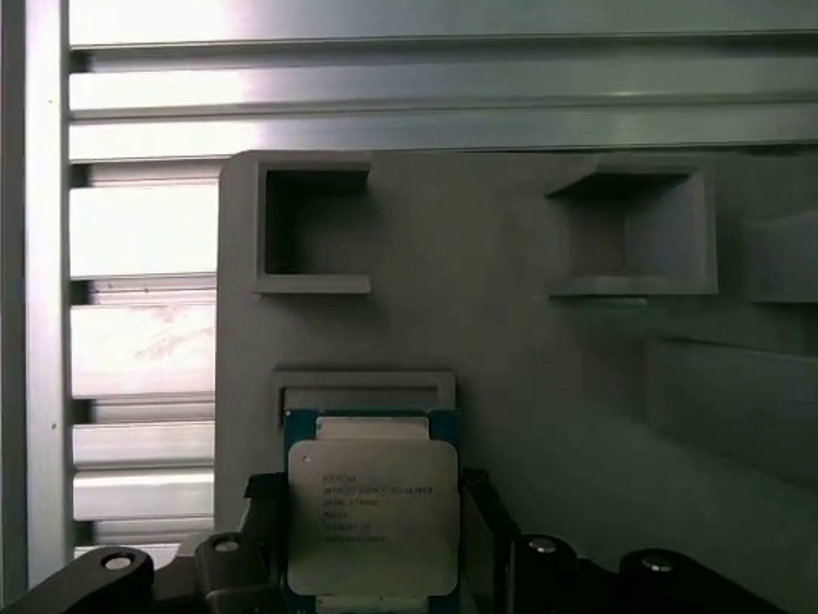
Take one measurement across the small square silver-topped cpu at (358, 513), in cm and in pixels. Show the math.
True size ≈ 4.1 cm
Edge pixels: (292, 513), (459, 515)
Size in pixels = √((459 - 292)² + (515 - 513)²) = 167 px
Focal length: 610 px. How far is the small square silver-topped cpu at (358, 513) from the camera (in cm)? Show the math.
Depth = focal length · true size / size in pixels = 610 · 4.1 / 167 = 15.0 cm
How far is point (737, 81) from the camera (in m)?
0.212
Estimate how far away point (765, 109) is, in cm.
21.1
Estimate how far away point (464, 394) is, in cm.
19.7
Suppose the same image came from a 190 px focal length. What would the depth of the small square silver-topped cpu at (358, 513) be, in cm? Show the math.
Depth = focal length · true size / size in pixels = 190 · 4.1 / 167 = 4.7 cm
